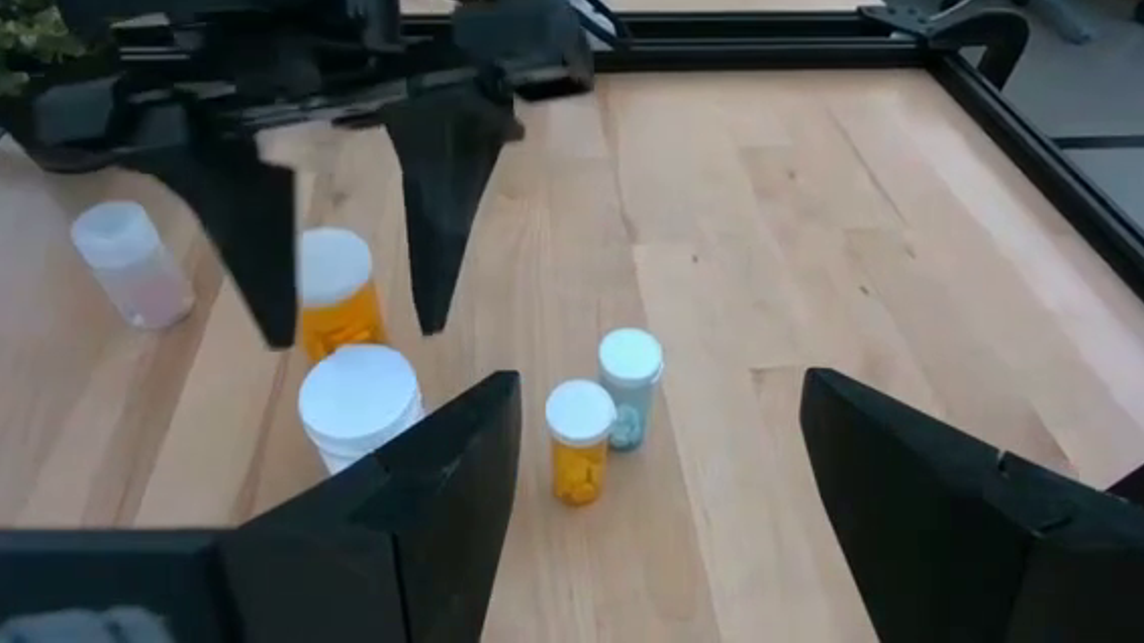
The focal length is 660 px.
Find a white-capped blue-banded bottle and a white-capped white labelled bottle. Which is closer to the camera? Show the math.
White-capped blue-banded bottle: pixel (631, 362), depth ≈ 26.2 cm
White-capped white labelled bottle: pixel (124, 251), depth ≈ 30.3 cm
Comparison: 26.2 < 30.3
Closer: white-capped blue-banded bottle
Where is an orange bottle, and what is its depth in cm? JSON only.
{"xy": [340, 320], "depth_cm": 29.1}
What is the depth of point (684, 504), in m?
0.287
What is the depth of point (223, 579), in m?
0.036
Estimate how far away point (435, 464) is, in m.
0.071
